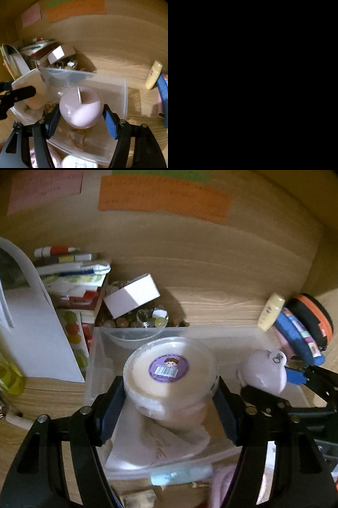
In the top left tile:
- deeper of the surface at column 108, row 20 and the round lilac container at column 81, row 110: The surface at column 108, row 20.
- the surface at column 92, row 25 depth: 0.193 meters.
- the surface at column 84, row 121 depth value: 0.083 meters.
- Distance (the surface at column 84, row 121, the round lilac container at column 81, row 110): 0.014 meters.
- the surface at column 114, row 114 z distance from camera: 0.086 meters.
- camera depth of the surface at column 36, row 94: 0.123 meters.
